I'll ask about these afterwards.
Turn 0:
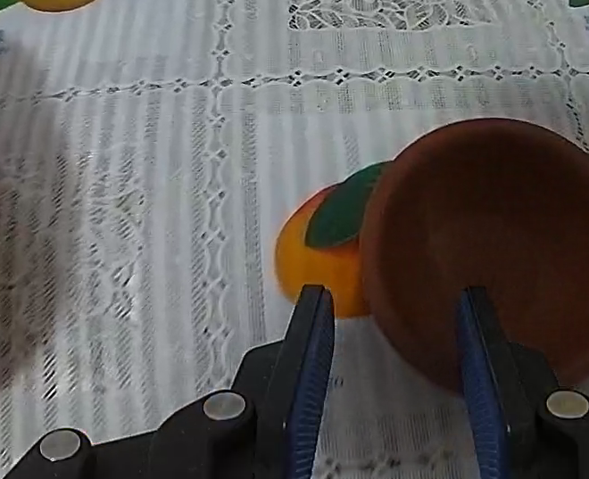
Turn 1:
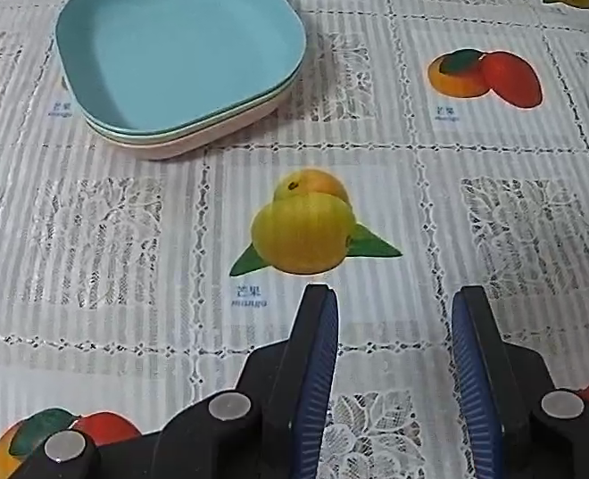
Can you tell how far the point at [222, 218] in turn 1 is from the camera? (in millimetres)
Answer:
292
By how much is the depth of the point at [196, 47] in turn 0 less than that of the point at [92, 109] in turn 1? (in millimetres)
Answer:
106
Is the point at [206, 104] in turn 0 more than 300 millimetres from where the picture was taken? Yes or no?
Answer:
No.
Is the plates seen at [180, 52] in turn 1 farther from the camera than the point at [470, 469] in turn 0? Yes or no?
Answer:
Yes.
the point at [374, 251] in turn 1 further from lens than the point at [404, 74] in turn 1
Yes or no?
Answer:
No.
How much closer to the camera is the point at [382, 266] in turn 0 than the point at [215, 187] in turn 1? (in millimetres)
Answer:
173
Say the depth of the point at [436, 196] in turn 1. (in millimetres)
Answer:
303
